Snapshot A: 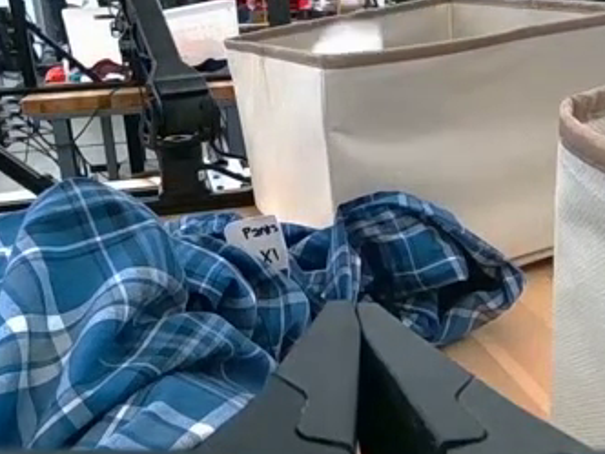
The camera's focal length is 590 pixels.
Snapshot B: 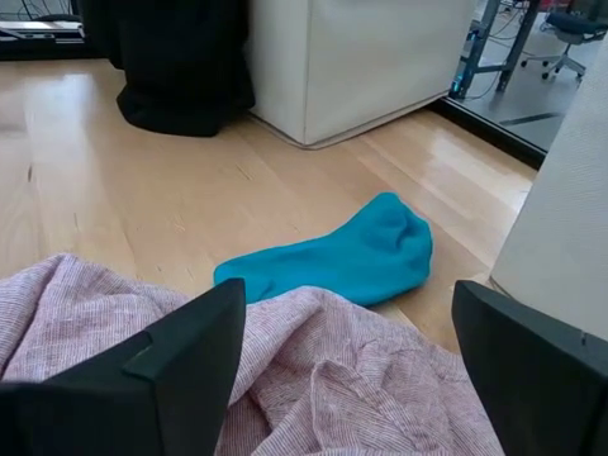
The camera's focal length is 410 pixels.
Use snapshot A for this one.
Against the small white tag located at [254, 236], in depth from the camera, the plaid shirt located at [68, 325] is closer.
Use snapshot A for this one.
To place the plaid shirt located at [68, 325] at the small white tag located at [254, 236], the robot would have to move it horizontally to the right in the image.
